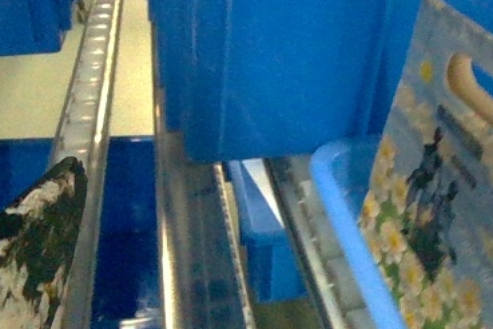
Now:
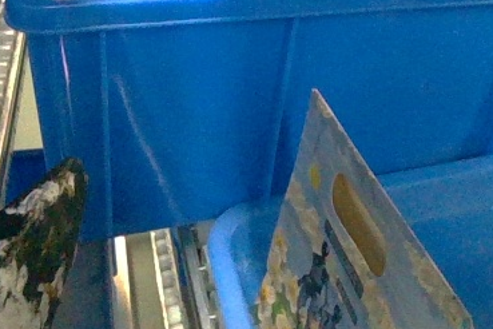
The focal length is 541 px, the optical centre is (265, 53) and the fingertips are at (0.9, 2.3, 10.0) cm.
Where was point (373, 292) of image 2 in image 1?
out of view
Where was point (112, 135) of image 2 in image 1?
[233, 44]
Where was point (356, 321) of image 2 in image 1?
[475, 184]
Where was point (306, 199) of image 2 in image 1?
[416, 97]
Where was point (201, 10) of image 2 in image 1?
out of view
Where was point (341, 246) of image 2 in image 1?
[457, 121]
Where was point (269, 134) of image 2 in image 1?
[370, 68]
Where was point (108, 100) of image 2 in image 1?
[232, 8]
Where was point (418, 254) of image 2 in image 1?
out of view
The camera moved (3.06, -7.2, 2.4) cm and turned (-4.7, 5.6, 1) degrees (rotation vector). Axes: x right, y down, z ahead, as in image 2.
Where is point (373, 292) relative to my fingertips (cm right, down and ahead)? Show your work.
In image 1: out of view, so can't triangulate
Depth ≈ 20.1 cm
Right of the camera = (x - centre x) · depth / focal length = (373 - 265) · 20.1 / 541 = 4.0 cm
Down from the camera = (y - centre y) · depth / focal length = (292 - 53) · 20.1 / 541 = 8.9 cm
Offset = (right, down, depth) - fingertips = (4.0, 8.9, 20.1) - (0.9, 2.3, 10.0) = (3.1, 6.6, 10.1) cm
Between the fingers? no
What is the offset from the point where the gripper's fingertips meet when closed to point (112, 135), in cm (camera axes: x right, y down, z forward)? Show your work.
In image 1: (233, 44)
Lens distortion: small
Corrected for the turn = (233, 44) rotated by (4.7, -5.6, -1) degrees = (179, 0)
Parallax in y = 0 - 135 = -135 px
Pixels from centre = 0 - 53 = -53 px
Depth = (focal length · move down - pixels from centre · move ahead) / parallax = (541 · (-7.2) - (-53) · 2.4) / (-135) = (-3895.2 - (-127.2)) / (-135) = -3768 / (-135) = 27.9 cm
Right of the camera = (x - centre x) · depth / focal length = (112 - 265) · 27.9 / 541 = -7.9 cm
Down from the camera = (y - centre y) · depth / focal length = (135 - 53) · 27.9 / 541 = 4.2 cm
Offset = (right, down, depth) - fingertips = (-7.9, 4.2, 27.9) - (0.9, 2.3, 10.0) = (-8.8, 1.9, 17.9) cm
Between the fingers? no
